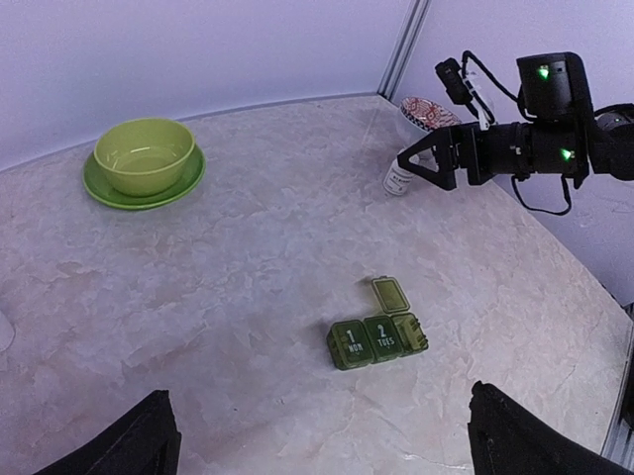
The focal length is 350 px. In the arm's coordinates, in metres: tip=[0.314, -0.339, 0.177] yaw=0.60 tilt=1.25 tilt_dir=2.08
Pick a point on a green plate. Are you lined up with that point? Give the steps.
Green plate: pixel (97, 187)
Going straight down, the gripper lands at: (262, 471)
Gap right in the picture: about -0.212 m
Gap up in the picture: about 0.243 m
Picture right, in the arm's axes = (cos(yaw), sin(yaw)) = (cos(0.60), sin(0.60)) = (0.825, 0.565)
Picture up, in the arm's axes = (-sin(yaw), cos(yaw)) = (-0.565, 0.825)
Move = gap right * picture right + gap up * picture up = -0.212 * (0.825, 0.565) + 0.243 * (-0.565, 0.825) = (-0.312, 0.081) m
New position = tip + move = (0.314, -0.339) + (-0.312, 0.081) = (0.002, -0.258) m
Distance to move = sqrt((-0.312)^2 + 0.081^2) = 0.322 m
Lined up (within 0.02 m)? 0.322 >= 0.02, so no
